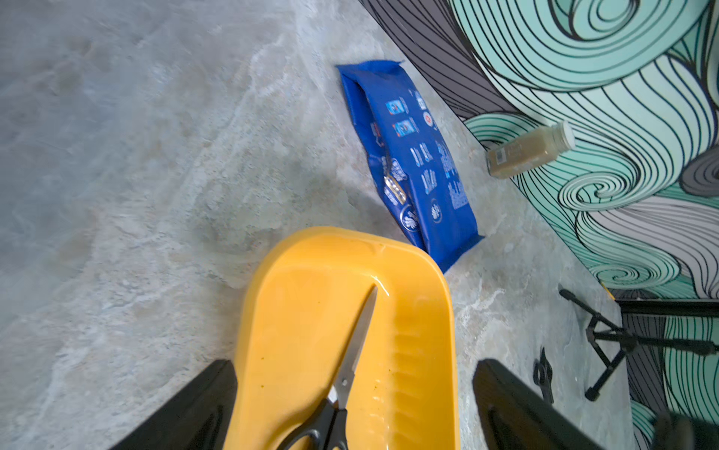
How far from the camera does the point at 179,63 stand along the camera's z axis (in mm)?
189

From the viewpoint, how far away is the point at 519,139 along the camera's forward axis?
0.38 meters

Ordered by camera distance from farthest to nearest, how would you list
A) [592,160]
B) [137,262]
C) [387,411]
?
[592,160]
[387,411]
[137,262]

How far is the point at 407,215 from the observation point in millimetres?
272

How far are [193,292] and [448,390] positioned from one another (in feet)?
0.65

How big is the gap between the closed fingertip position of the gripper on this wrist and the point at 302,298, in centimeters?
11.7

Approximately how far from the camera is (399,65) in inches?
12.43

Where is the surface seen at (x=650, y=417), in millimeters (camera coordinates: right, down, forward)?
(726, 431, 615)

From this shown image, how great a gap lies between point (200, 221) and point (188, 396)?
129 millimetres

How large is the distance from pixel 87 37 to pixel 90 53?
1.1 centimetres

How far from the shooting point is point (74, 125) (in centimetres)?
15.1

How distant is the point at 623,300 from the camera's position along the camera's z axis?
2.355 feet

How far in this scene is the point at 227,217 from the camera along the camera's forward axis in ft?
0.62

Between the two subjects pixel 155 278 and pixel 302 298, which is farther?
pixel 302 298

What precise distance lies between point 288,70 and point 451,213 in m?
0.22

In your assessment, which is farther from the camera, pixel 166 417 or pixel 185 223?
pixel 185 223

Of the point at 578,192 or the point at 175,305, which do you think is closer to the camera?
the point at 175,305

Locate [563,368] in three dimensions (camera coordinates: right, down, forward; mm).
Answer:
(373, 232, 449)

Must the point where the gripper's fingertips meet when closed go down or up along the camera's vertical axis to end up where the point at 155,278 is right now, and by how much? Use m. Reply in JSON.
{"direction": "up", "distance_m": 0.022}

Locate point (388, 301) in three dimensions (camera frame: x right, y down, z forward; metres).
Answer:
(0.033, 0.066, 0.248)

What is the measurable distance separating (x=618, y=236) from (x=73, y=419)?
0.84m

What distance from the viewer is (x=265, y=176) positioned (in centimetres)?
20.9

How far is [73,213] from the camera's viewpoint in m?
0.14

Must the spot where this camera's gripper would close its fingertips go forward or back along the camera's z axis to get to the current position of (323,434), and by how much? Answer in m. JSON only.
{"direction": "forward", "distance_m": 0.086}

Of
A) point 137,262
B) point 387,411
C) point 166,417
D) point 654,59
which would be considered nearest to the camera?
point 166,417

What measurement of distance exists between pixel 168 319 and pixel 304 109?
19.4 centimetres

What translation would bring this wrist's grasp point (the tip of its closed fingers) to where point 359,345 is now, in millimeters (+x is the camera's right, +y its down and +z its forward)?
(4, 43, 124)
